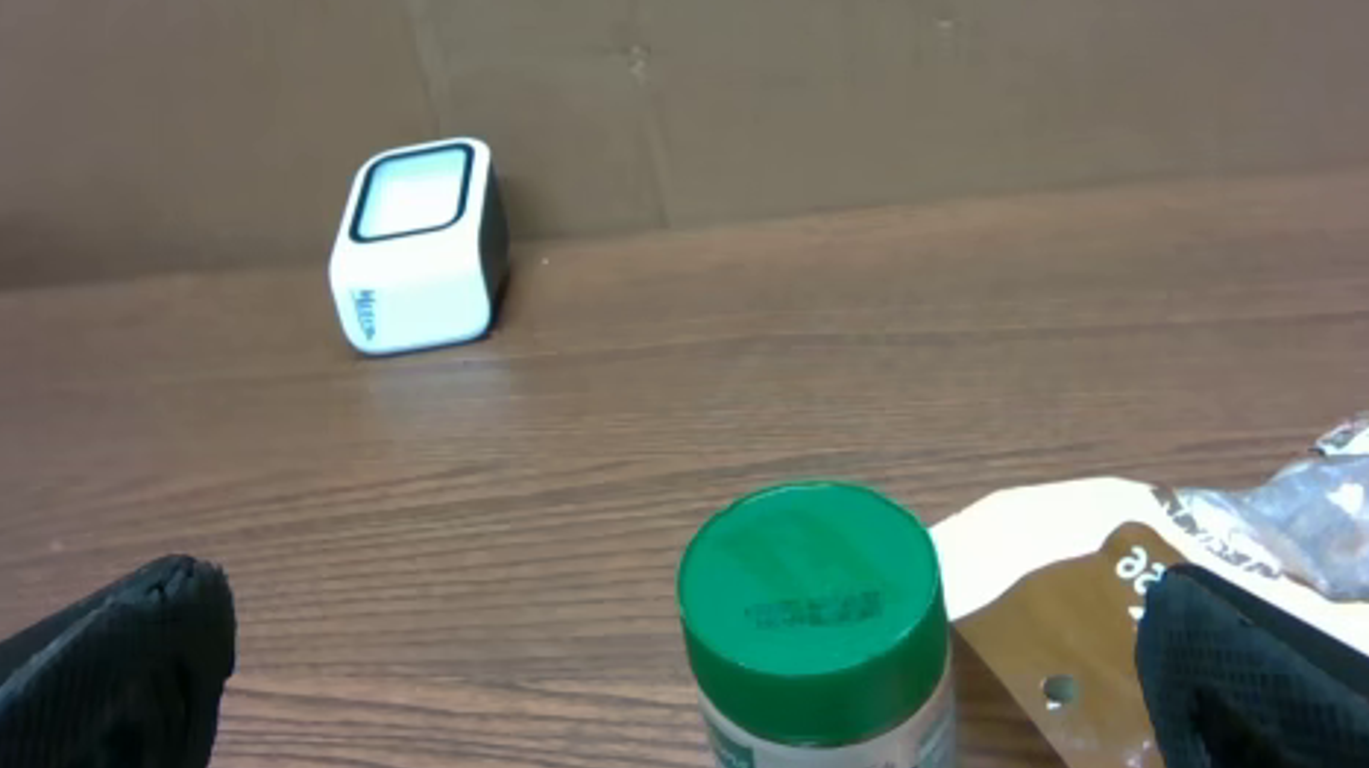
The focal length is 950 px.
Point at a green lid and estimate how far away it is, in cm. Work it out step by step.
Pixel: (819, 640)
Endpoints: (687, 634), (939, 595)
Span in pixels = sqrt((939 - 687)^2 + (634 - 595)^2) = 255 px
Physical span ≈ 5.9 cm
Distance = focal length * physical span / span in pixels = 950 * 5.9 / 255 = 22.0 cm
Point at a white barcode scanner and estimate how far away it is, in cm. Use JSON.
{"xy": [420, 247], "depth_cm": 54.2}
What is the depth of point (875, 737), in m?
0.213
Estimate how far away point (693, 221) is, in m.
0.654
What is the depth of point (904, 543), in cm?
23.4
